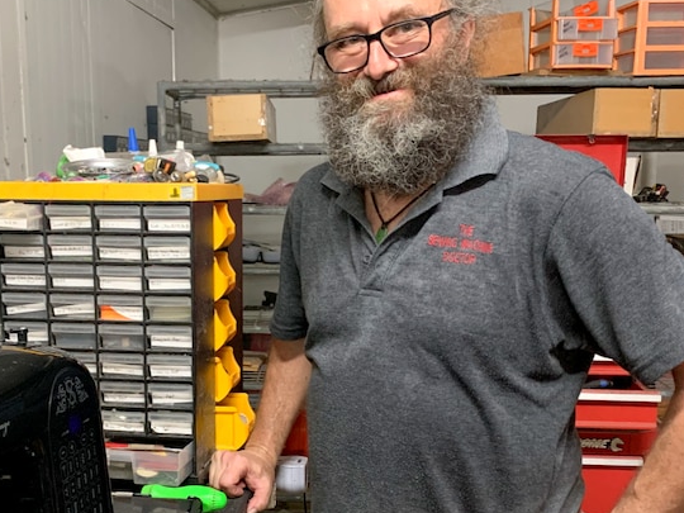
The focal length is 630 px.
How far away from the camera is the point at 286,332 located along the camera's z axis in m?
1.29

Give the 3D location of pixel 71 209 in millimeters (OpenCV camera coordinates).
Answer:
(-548, -95, 1229)

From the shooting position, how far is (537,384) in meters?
0.99

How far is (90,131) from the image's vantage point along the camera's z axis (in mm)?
2291

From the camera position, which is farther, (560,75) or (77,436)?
(560,75)

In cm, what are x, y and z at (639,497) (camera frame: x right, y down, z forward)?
(39, 32, 91)

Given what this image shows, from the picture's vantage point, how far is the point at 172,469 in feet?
4.08

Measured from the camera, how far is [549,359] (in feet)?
3.22

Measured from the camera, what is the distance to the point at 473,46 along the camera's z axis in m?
1.15

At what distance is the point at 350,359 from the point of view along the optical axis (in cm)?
105

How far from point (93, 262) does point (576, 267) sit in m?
0.89

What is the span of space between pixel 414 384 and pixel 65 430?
0.53 meters

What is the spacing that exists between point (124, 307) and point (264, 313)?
5.06 feet

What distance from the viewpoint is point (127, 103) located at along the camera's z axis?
2.65 metres

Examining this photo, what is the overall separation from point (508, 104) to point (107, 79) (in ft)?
8.19

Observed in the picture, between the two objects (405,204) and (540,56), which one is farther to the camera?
(540,56)

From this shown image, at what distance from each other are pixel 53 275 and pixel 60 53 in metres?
1.10

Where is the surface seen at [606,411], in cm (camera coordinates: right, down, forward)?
(90, 53, 231)

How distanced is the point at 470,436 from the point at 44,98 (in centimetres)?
166

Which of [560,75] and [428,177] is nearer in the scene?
[428,177]

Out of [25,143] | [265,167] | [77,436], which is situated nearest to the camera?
[77,436]

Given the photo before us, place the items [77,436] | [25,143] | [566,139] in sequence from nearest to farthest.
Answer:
[77,436] → [25,143] → [566,139]

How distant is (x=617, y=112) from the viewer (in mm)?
2524
